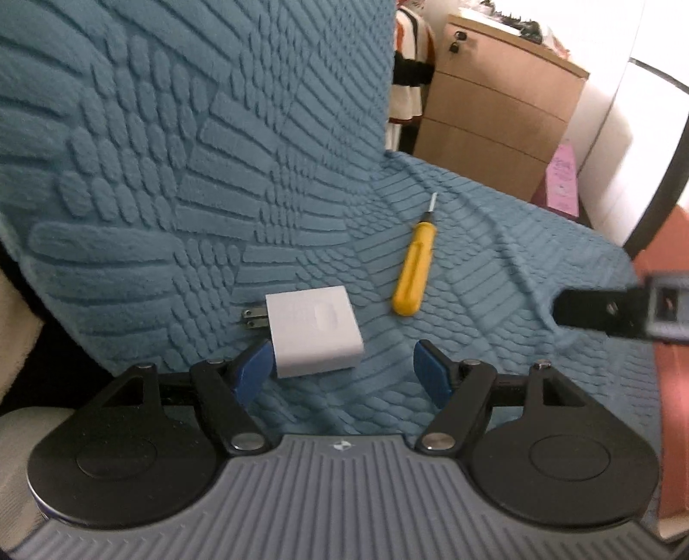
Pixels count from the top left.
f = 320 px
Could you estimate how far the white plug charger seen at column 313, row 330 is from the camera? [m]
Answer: Depth: 0.184 metres.
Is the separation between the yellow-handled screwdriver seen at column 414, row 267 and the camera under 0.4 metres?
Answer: yes
